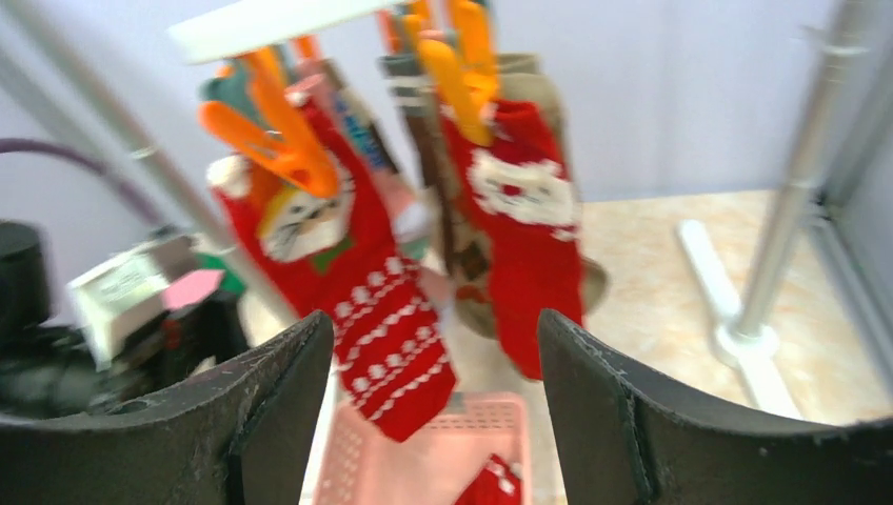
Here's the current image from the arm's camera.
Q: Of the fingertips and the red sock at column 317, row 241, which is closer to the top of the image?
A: the red sock at column 317, row 241
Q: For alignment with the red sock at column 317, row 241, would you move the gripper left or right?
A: left
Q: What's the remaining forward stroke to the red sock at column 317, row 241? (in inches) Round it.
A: 5
